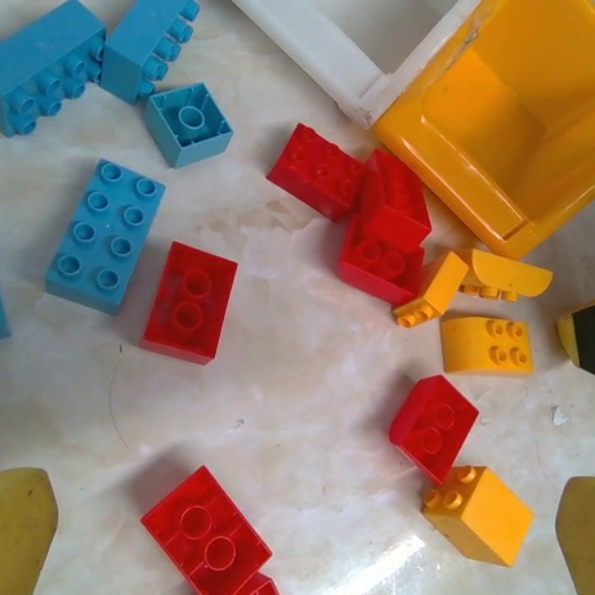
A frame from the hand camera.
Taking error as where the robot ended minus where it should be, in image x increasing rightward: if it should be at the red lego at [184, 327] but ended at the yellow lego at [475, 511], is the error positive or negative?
positive

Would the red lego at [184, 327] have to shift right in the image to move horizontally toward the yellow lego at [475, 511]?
yes

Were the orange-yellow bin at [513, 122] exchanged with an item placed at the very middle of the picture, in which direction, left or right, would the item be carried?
right

